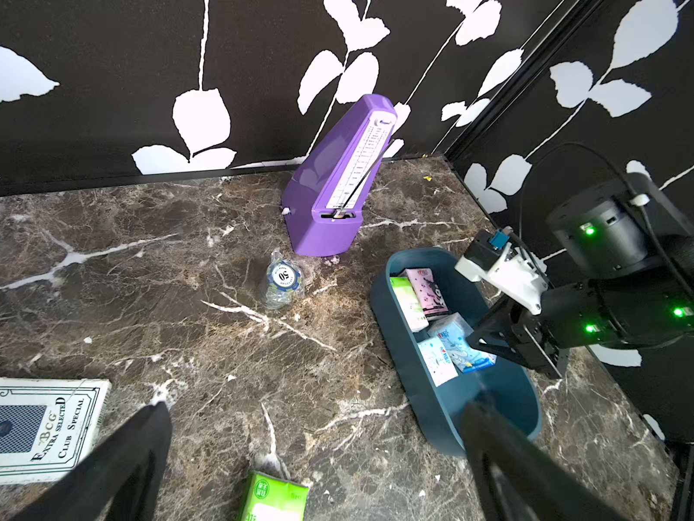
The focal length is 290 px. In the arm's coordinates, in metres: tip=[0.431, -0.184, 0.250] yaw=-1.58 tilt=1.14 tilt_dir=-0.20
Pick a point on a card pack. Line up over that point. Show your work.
Card pack: at (12, 433)
Where the gripper would land: (225, 460)
Gap right in the picture ≈ -0.156 m
Gap up in the picture ≈ 0.012 m
Picture right, in the arm's axes = (cos(yaw), sin(yaw)) = (cos(-1.58), sin(-1.58)) = (-0.009, -1.000)
Picture up, in the arm's axes = (-sin(yaw), cos(yaw)) = (1.000, -0.009)
Move = gap right × picture right + gap up × picture up = -0.156 × (-0.009, -1.000) + 0.012 × (1.000, -0.009) = (0.013, 0.156) m
Goal = tip + move = (0.431, -0.184) + (0.013, 0.156) = (0.444, -0.028) m
Distance to move = √(0.013² + 0.156²) = 0.157 m
Lined up before moving (within 0.02 m)? 0.157 ≥ 0.02, so no
